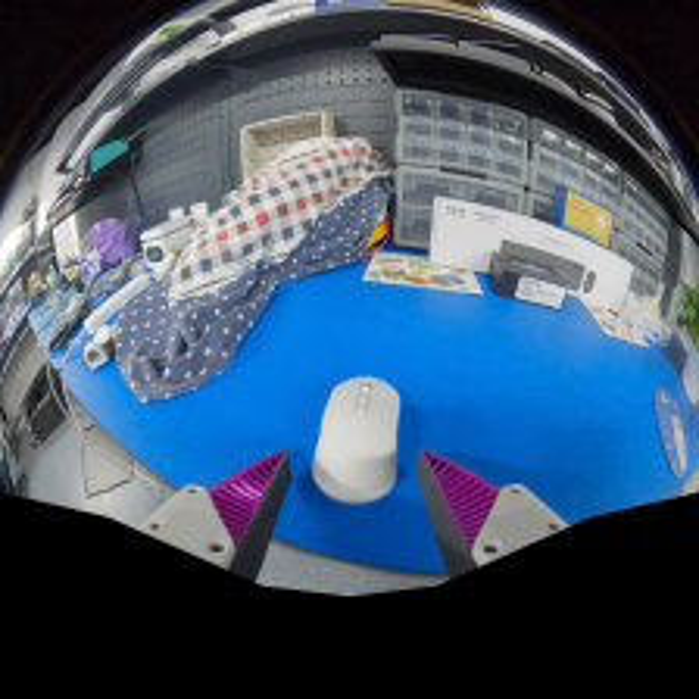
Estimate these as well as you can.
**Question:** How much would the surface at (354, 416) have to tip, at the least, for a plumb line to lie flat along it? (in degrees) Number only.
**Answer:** 85

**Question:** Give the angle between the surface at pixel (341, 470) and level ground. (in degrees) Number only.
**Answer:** 37

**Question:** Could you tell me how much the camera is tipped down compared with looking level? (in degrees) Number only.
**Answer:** 40

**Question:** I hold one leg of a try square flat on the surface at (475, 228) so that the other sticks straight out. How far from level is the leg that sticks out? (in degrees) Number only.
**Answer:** 2

